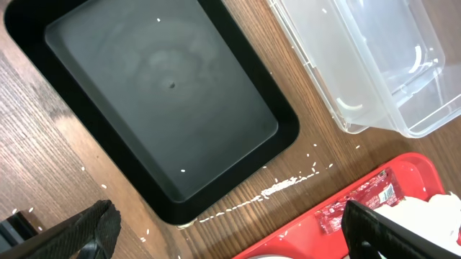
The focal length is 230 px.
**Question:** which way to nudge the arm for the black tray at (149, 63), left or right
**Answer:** left

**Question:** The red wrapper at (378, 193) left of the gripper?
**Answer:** no

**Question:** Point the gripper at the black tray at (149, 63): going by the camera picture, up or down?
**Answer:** up

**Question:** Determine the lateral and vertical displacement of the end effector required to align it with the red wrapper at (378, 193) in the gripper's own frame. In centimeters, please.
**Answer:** 20.9 cm to the right, then 15.2 cm down

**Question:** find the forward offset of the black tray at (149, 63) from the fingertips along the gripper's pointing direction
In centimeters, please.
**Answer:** roughly 21.0 cm

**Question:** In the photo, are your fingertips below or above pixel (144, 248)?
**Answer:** above

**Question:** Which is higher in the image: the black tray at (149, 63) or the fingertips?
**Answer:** the black tray at (149, 63)

